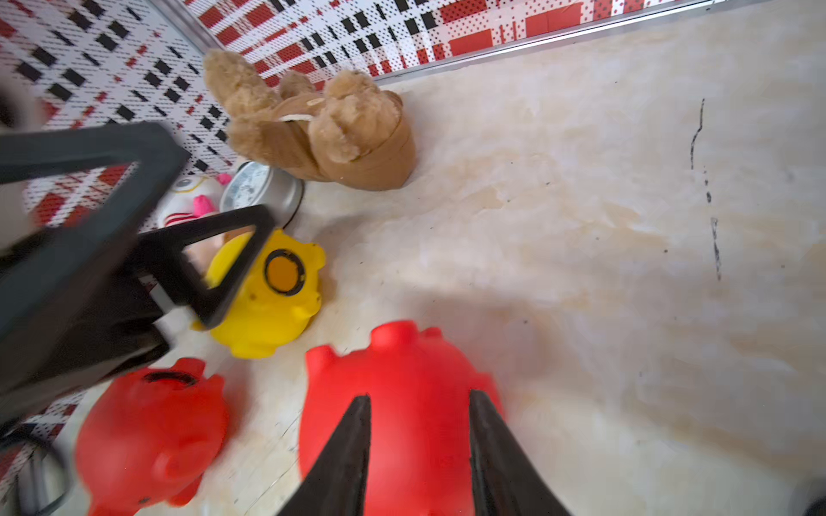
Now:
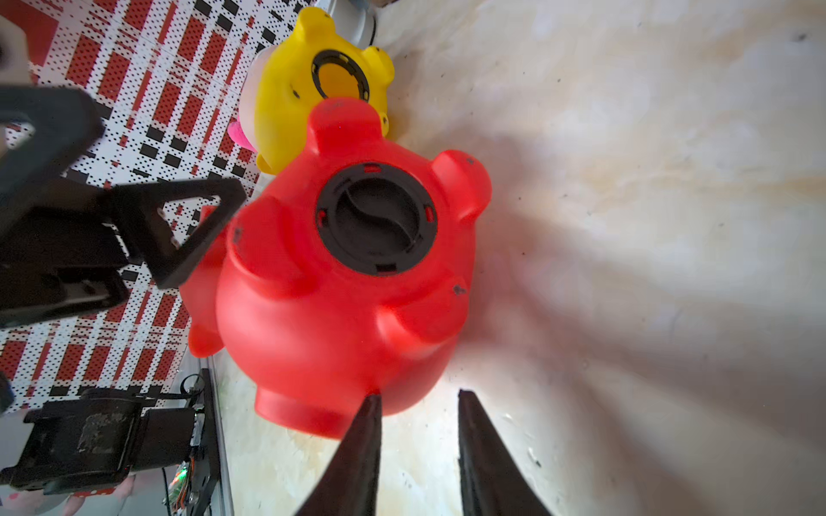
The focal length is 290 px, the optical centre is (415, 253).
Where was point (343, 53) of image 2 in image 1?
[287, 250]
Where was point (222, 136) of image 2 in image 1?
hidden
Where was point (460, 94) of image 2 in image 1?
[374, 284]
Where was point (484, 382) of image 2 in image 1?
out of view
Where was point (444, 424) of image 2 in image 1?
out of view
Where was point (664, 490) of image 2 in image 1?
out of view
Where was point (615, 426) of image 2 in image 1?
out of view
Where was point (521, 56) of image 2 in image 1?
[412, 274]
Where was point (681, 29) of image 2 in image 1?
[486, 296]
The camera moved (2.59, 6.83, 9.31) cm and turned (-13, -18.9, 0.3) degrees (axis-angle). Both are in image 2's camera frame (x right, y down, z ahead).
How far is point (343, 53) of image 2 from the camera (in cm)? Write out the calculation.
In image 1: (287, 250)
Lens distortion: small, but non-square pixels can throw off triangulation
Estimated depth ≈ 21.6 cm
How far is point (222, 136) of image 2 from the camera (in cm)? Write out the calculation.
In image 1: hidden, so can't triangulate
Estimated depth ≈ 58.6 cm
